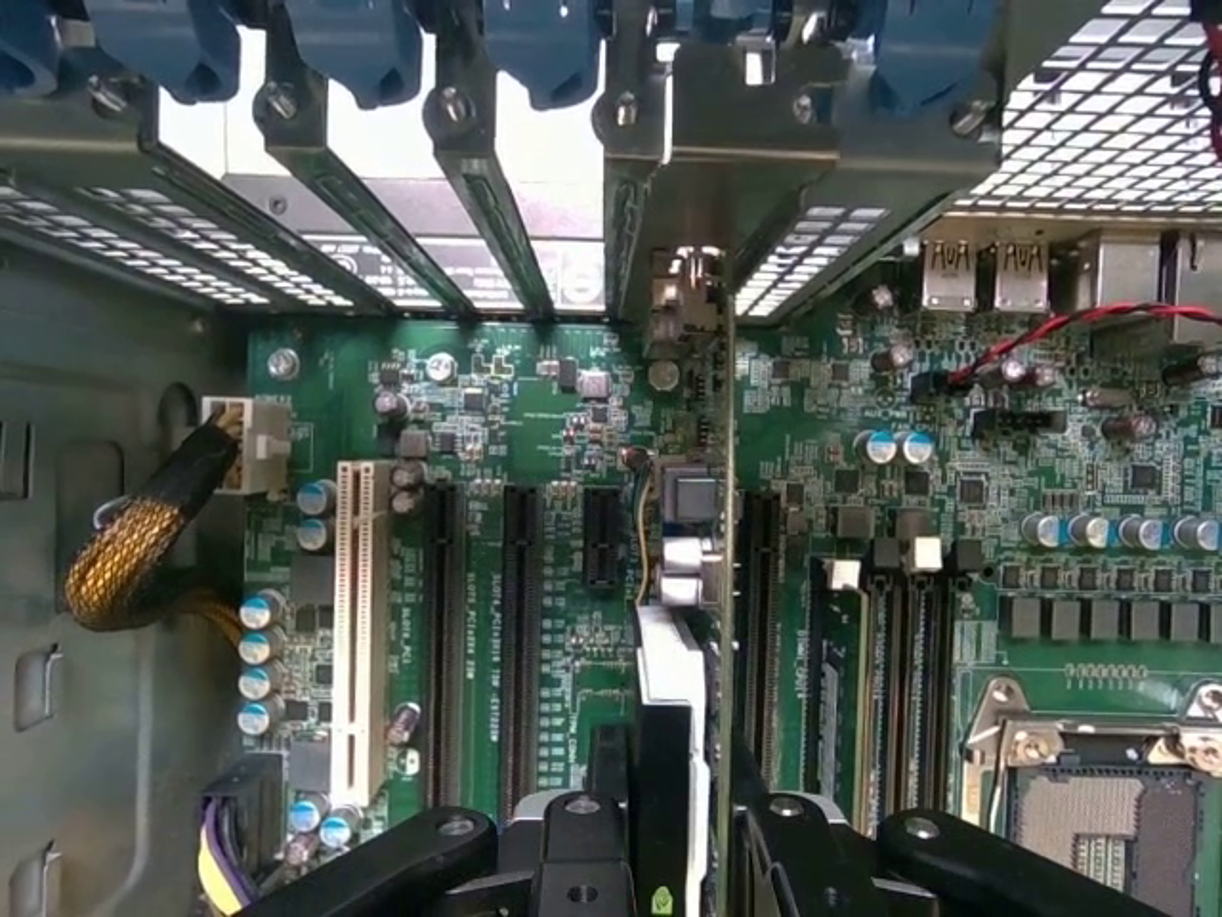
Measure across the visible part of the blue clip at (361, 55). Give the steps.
Physical size ~ 1.2 cm
Opposite edges: (302, 55), (421, 55)
Size in pixels = 421 - 302 = 119 px
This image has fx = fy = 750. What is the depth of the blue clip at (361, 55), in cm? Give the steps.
Depth = focal length * physical size / size in pixels = 750 * 1.2 / 119 = 7.6 cm
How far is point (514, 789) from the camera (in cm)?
19.9
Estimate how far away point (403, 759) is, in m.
0.199
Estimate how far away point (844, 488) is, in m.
0.199
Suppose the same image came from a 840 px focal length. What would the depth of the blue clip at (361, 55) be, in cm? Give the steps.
Depth = focal length * physical size / size in pixels = 840 * 1.2 / 119 = 8.5 cm
